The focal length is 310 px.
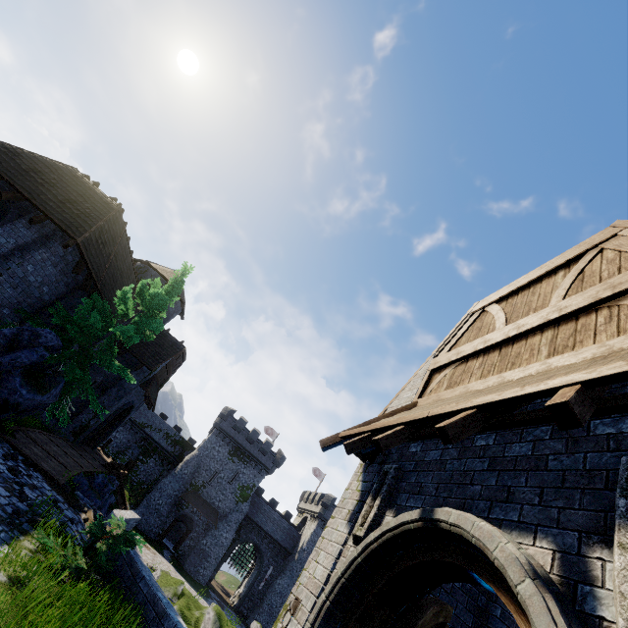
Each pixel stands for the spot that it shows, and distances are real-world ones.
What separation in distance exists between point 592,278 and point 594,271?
0.56 ft

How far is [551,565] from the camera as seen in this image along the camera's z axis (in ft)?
8.36

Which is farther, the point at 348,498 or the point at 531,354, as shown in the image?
the point at 348,498

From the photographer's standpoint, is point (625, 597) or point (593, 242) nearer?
point (625, 597)

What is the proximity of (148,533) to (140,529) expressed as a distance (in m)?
1.08

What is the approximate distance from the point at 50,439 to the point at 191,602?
11916 millimetres

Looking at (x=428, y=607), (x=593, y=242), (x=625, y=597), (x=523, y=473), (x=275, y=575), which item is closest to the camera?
(x=625, y=597)

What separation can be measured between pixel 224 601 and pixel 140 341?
39317 mm

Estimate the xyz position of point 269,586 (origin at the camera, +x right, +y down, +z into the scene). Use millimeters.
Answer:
(-6052, 36910, 42562)

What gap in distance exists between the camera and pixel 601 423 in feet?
9.97

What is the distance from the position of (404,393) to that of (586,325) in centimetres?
382

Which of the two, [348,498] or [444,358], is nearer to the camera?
[348,498]

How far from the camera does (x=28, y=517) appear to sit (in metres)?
7.18

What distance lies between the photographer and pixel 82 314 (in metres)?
12.7

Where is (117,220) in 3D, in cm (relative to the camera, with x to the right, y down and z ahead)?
(-967, -460, 1543)

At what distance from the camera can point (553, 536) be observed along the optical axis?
2688mm

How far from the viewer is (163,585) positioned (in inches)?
681

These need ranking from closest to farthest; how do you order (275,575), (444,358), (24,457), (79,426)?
(444,358)
(24,457)
(79,426)
(275,575)

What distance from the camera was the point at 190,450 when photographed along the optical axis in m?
45.4

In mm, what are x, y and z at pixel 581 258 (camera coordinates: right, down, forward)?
(4634, -961, 5441)

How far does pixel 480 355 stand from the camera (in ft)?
19.4

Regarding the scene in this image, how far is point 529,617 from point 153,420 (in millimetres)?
51476

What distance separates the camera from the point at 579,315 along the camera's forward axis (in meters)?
4.46
